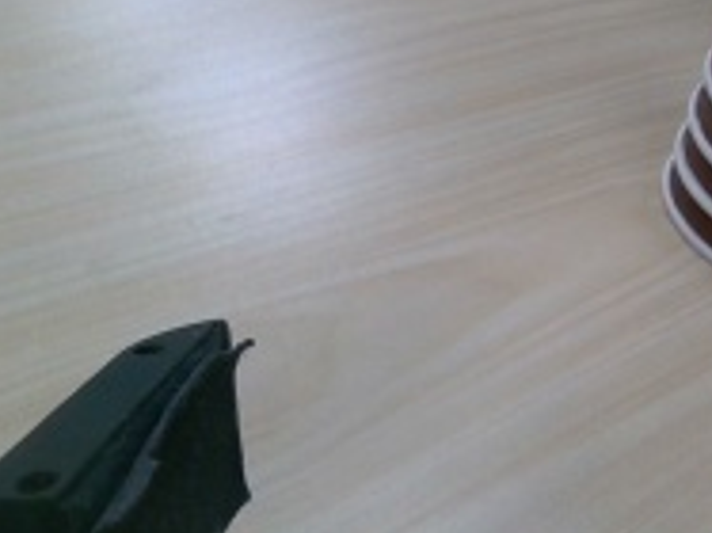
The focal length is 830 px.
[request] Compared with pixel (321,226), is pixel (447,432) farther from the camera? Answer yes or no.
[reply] No
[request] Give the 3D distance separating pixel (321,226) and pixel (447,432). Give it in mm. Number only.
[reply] 80
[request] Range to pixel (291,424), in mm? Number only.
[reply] 200
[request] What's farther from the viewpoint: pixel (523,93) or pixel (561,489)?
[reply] pixel (523,93)
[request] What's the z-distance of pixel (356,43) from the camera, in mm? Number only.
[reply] 327
